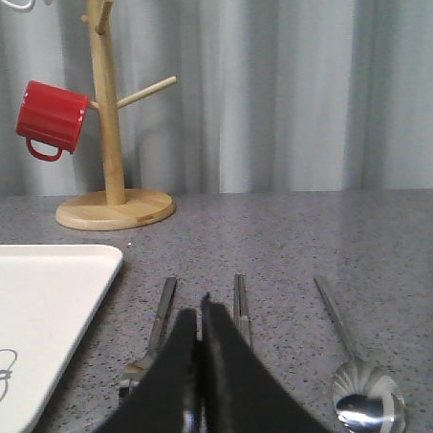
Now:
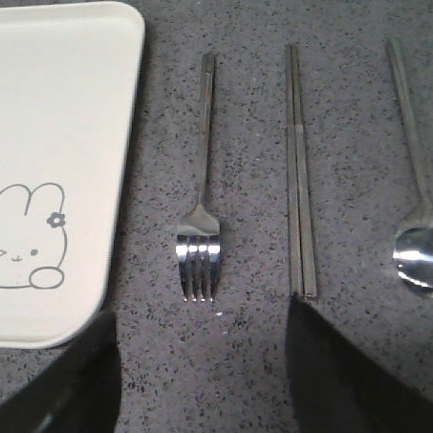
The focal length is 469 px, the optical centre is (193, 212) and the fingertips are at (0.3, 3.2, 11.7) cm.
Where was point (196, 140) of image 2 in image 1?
[152, 325]
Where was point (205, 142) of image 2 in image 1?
[160, 324]
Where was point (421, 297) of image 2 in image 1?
out of view
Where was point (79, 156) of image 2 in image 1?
[41, 332]
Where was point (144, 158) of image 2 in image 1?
[102, 336]
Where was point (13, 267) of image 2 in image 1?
out of view
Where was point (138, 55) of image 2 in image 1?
[111, 274]
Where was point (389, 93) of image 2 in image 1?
[319, 304]
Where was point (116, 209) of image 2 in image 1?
[62, 367]
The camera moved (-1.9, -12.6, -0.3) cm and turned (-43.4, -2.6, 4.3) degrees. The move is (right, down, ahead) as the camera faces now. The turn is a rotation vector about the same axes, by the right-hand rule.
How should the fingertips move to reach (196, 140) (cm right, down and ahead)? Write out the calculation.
In image 1: (152, 325)
Lens distortion: small
Corrected for the turn = (152, 325) rotated by (43.4, 2.6, -4.3) degrees = (165, -54)
Disparity in y = -54 − 140 = -194 px
Pixels from centre = -54 − 212 = -266 px
Depth = (focal length × move down − pixels from centre × move ahead) ÷ disparity = (469 × (-12.6) − (-266) × (-0.3)) ÷ (-194) = (-5909.4 − 79.8) ÷ (-194) = -5989.2 ÷ (-194) = 30.9 cm
Right of the camera = (x − centre x) × depth ÷ focal length = (196 − 193) × 30.9 ÷ 469 = 0.2 cm
Down from the camera = (y − centre y) × depth ÷ focal length = (140 − 212) × 30.9 ÷ 469 = -4.7 cm
From the fingertips = (right, down, depth) − fingertips = (0.2, -4.7, 30.9) − (0.3, 3.2, 11.7) = (-0.1, -7.9, 19.2) cm
Is that point where the fingertips would close? no
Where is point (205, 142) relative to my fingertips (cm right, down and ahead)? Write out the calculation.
In image 1: (160, 324)
Lens distortion: small
Corrected for the turn = (160, 324) rotated by (43.4, 2.6, -4.3) degrees = (174, -56)
Disparity in y = -56 − 142 = -198 px
Pixels from centre = -56 − 212 = -268 px
Depth = (focal length × move down − pixels from centre × move ahead) ÷ disparity = (469 × (-12.6) − (-268) × (-0.3)) ÷ (-198) = (-5909.4 − 80.4) ÷ (-198) = -5989.8 ÷ (-198) = 30.3 cm
Right of the camera = (x − centre x) × depth ÷ focal length = (205 − 193) × 30.3 ÷ 469 = 0.8 cm
Down from the camera = (y − centre y) × depth ÷ focal length = (142 − 212) × 30.3 ÷ 469 = -4.5 cm
From the fingertips = (right, down, depth) − fingertips = (0.8, -4.5, 30.3) − (0.3, 3.2, 11.7) = (0.5, -7.7, 18.6) cm
Is that point where the fingertips would close? no
